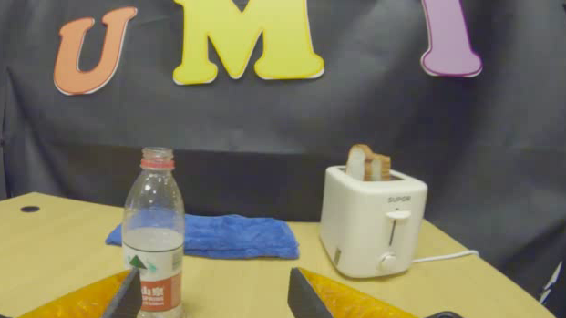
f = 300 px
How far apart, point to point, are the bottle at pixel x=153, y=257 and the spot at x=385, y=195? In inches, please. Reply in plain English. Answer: The direct distance between the bottle at pixel x=153, y=257 and the spot at x=385, y=195 works out to 12.3 inches.
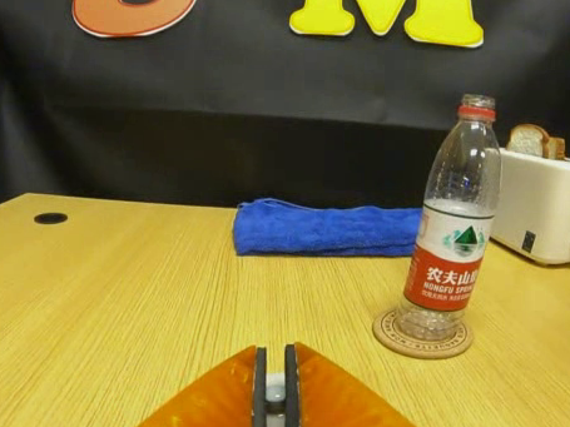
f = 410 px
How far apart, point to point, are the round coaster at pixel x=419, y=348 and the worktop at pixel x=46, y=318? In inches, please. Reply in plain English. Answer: The direct distance between the round coaster at pixel x=419, y=348 and the worktop at pixel x=46, y=318 works out to 11.8 inches.
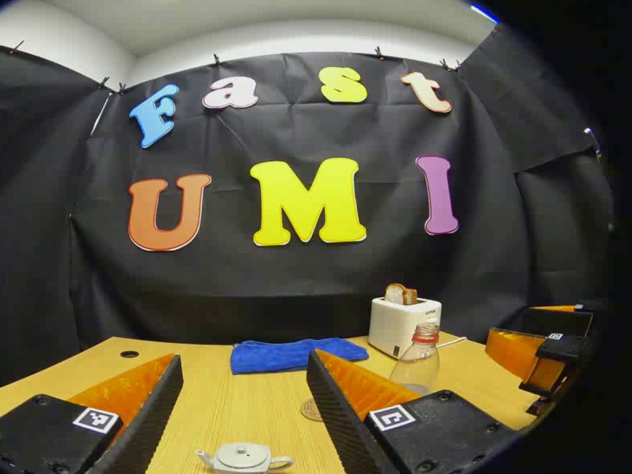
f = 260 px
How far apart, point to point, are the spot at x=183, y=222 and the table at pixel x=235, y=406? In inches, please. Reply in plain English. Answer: The direct distance between the spot at x=183, y=222 and the table at pixel x=235, y=406 works out to 24.2 inches.
